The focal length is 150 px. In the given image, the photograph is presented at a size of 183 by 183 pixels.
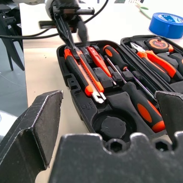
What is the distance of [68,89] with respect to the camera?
0.887ft

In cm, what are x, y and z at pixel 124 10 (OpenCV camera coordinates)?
(14.4, -35.8, 65.1)

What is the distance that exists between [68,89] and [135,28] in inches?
14.83

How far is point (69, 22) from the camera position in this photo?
0.279 meters

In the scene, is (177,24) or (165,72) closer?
(165,72)

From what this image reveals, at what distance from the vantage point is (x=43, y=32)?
1.353 ft

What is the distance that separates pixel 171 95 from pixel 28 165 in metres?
0.077

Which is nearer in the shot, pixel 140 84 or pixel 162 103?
pixel 162 103

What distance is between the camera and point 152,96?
9.41 inches

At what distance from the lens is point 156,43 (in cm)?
36.2

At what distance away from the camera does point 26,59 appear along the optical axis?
0.324m

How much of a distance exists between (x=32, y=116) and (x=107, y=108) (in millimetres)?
161

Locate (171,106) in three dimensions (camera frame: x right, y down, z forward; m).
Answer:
(0.044, 0.008, 0.081)

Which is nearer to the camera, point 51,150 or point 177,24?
point 51,150

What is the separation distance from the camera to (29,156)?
63mm

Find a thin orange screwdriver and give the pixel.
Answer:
(95,59)

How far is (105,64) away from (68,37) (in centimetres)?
8.6

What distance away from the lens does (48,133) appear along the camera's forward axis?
74mm
